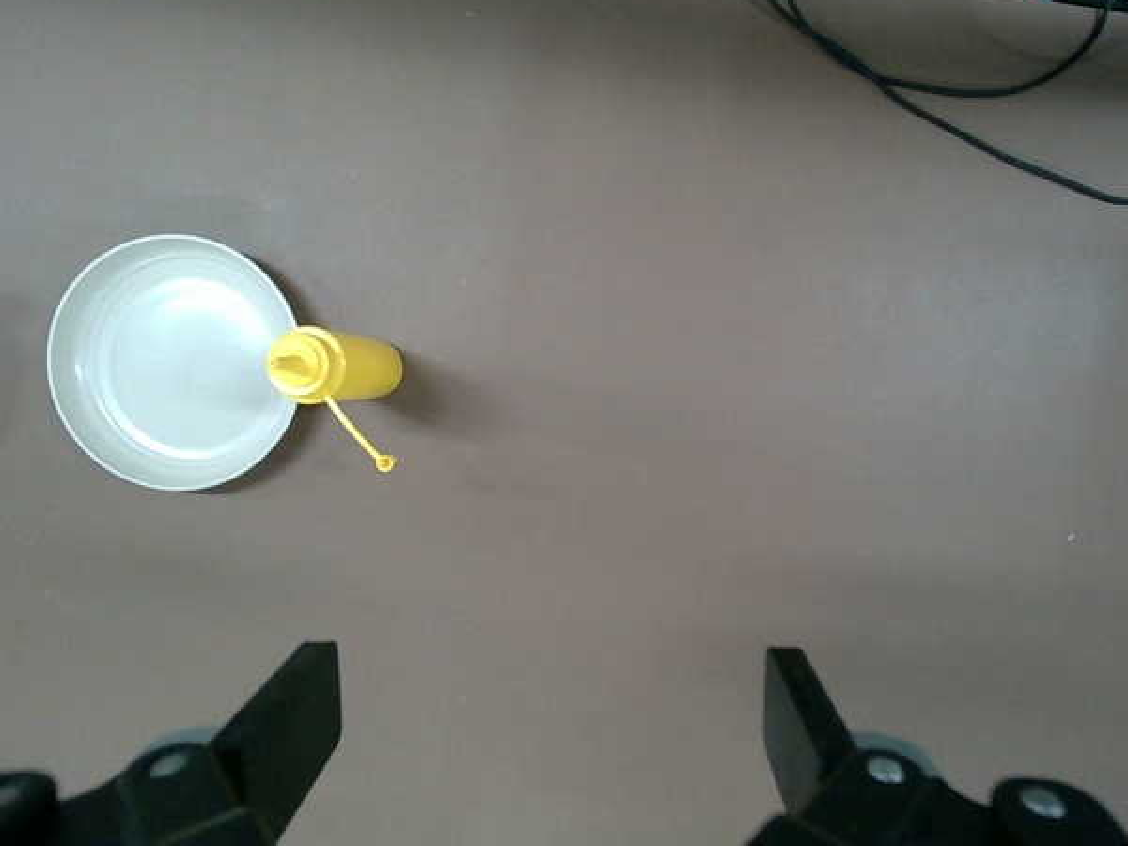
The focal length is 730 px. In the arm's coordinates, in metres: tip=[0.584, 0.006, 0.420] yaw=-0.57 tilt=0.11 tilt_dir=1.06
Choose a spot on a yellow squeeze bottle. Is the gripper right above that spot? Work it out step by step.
Yellow squeeze bottle: at (314, 365)
Going straight down, the gripper lands at: (592, 468)
Gap right in the picture ≈ -0.160 m
Gap up in the picture ≈ 0.079 m
Picture right, in the arm's axes = (cos(yaw), sin(yaw)) = (cos(-0.57), sin(-0.57)) = (0.842, -0.540)
Picture up, in the arm's axes = (-sin(yaw), cos(yaw)) = (0.540, 0.842)
Move = gap right × picture right + gap up × picture up = -0.160 × (0.842, -0.540) + 0.079 × (0.540, 0.842) = (-0.092, 0.153) m
New position = tip + move = (0.584, 0.006) + (-0.092, 0.153) = (0.492, 0.159) m
Distance to move = √((-0.092)² + 0.153²) = 0.179 m
Lined up (within 0.02 m)? 0.179 ≥ 0.02, so no
